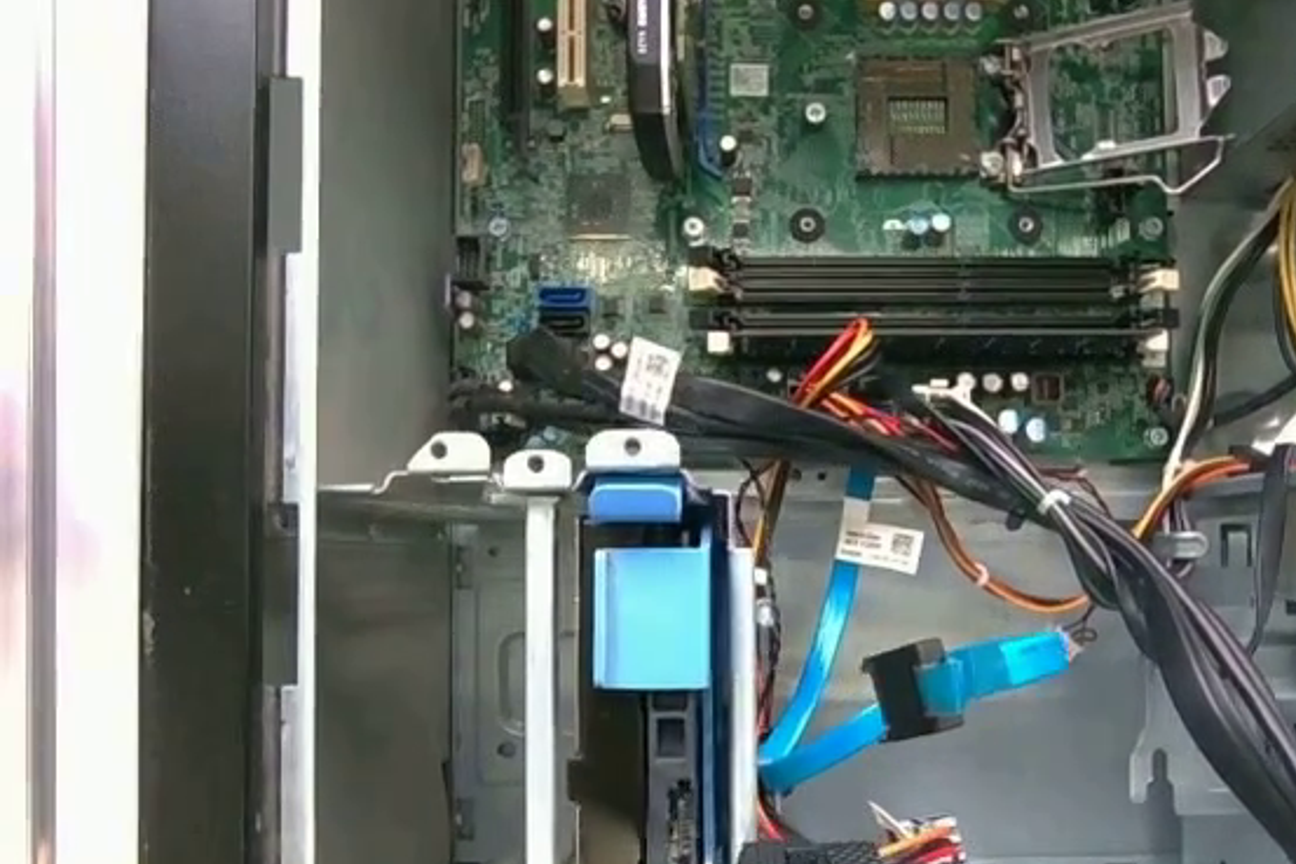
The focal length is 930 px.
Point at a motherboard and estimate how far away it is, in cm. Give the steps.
Position in the image: (727, 158)
Endpoints: (458, 209), (1165, 209)
Size in the image = 1165 - 458 = 707 px
True size: about 24.3 cm
Depth = focal length * true size / size in the image = 930 * 24.3 / 707 = 32.0 cm
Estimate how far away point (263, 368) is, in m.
0.160
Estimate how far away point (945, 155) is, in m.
0.317
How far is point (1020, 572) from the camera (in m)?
0.324
